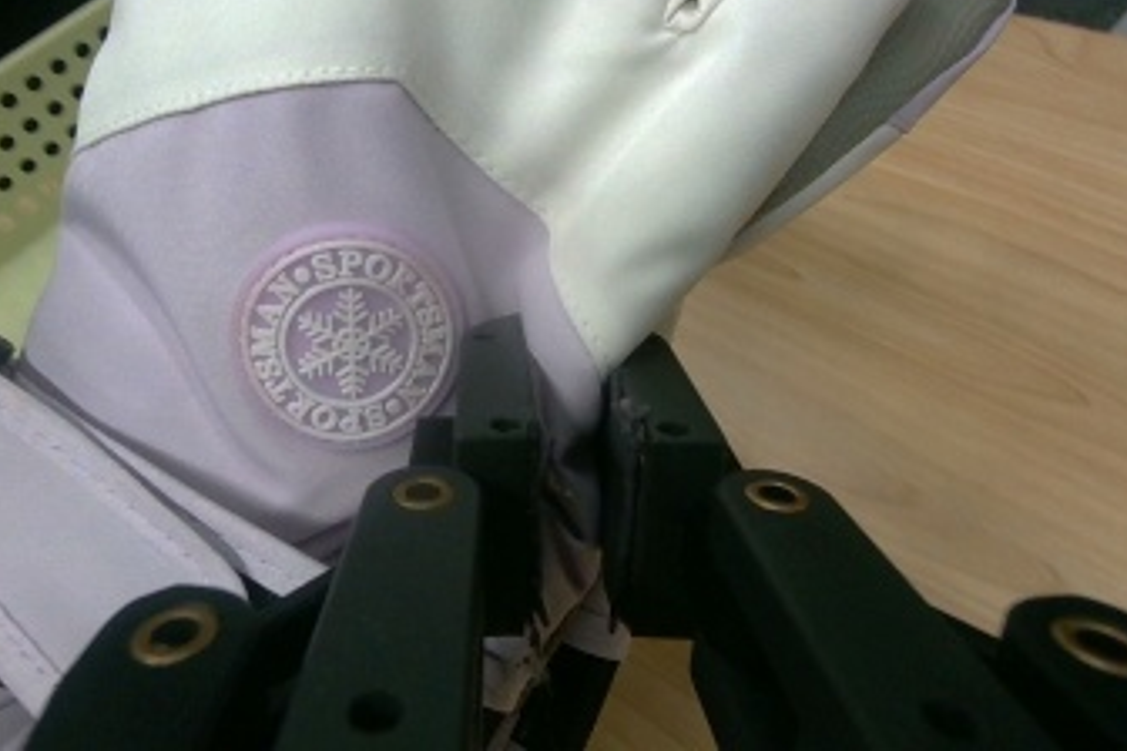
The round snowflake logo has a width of 1.0 inches.
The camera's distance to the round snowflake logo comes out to 3.3 inches.
